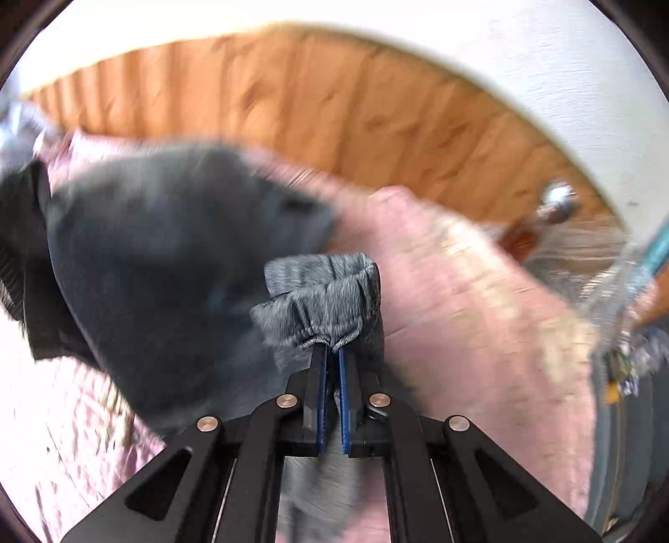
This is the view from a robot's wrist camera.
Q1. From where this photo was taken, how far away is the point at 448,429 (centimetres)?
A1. About 6.3 centimeters

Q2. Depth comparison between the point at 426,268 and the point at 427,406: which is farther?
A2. The point at 426,268

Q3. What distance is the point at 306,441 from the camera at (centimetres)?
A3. About 6.5 centimeters

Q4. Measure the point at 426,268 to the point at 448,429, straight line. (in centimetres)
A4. About 28.4 centimeters

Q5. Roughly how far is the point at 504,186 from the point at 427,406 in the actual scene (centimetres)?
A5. About 39.0 centimeters

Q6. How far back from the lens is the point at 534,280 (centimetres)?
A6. About 33.1 centimeters

